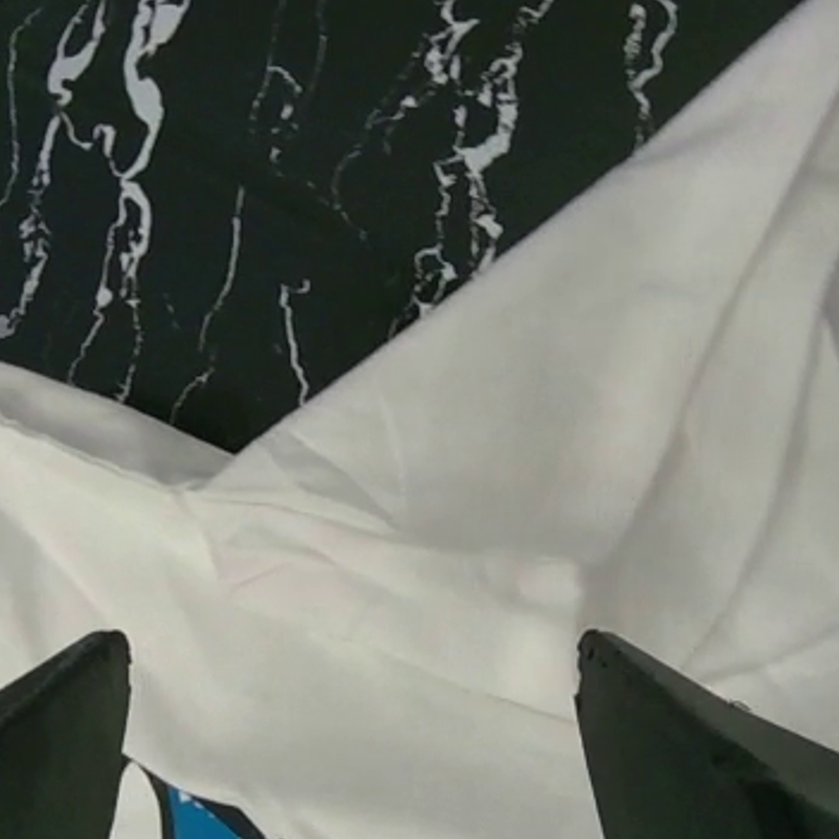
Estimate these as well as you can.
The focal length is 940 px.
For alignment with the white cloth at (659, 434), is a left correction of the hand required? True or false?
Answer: False
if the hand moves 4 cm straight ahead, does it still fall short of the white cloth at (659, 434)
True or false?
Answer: True
